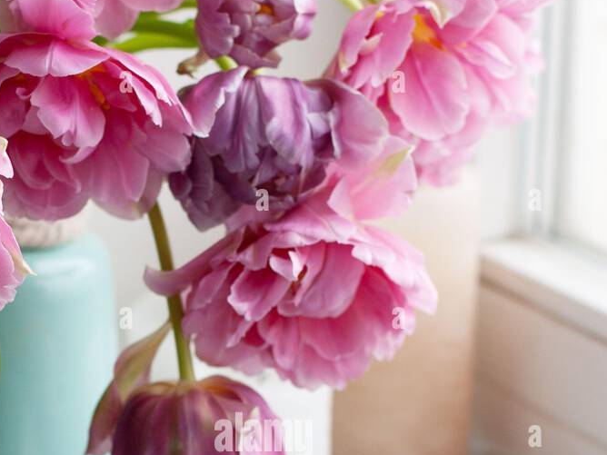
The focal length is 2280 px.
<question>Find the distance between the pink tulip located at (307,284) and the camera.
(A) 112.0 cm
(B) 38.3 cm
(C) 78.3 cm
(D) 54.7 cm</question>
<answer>(C)</answer>
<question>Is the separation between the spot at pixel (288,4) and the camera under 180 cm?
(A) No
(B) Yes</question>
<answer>(B)</answer>
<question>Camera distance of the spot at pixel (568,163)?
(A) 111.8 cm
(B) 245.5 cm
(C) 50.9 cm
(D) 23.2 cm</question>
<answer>(A)</answer>
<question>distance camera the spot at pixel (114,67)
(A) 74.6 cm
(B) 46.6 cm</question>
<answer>(A)</answer>
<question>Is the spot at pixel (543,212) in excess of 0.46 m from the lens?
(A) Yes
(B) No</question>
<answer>(A)</answer>
